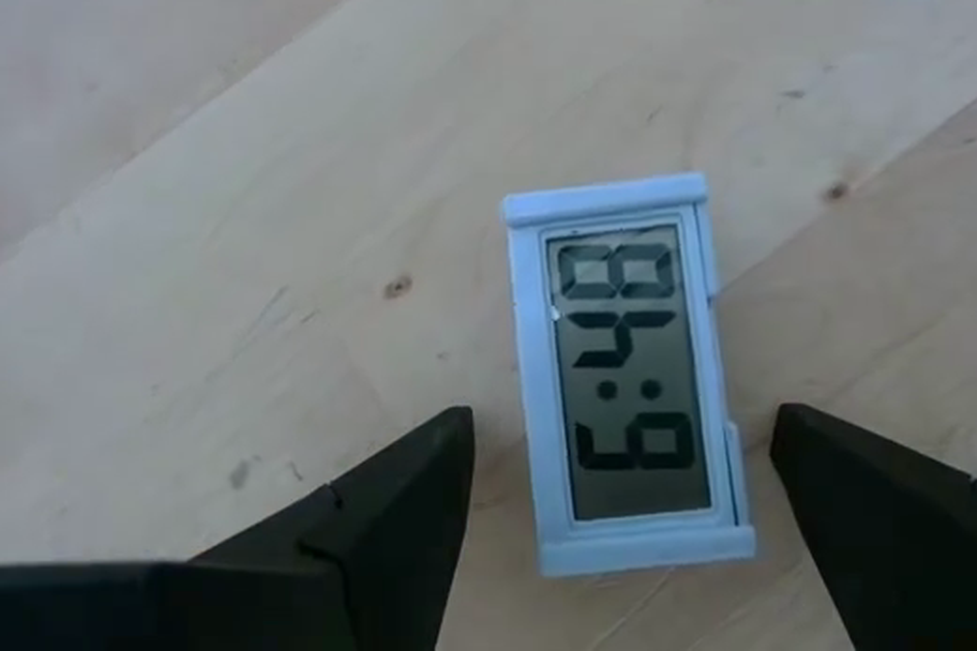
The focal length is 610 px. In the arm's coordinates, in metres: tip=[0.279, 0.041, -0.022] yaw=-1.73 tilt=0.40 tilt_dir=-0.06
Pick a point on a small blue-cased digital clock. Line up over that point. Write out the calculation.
Small blue-cased digital clock: pixel (634, 447)
Where the gripper would land: (623, 425)
Offset right in the picture ≈ 0.000 m
Offset up in the picture ≈ -0.002 m
Picture right, in the arm's axes = (cos(yaw), sin(yaw)) = (cos(-1.73), sin(-1.73)) = (-0.159, -0.987)
Picture up, in the arm's axes = (-sin(yaw), cos(yaw)) = (0.987, -0.159)
Move = offset right × picture right + offset up × picture up = 0.000 × (-0.159, -0.987) + (-0.002) × (0.987, -0.159) = (-0.002, 0.000) m
New position = tip + move = (0.279, 0.041) + (-0.002, 0.000) = (0.277, 0.041) m
Length of the move = √((-0.002)² + 0.000²) = 0.002 m
Lined up already (within 0.02 m)? 0.002 < 0.02, so yes
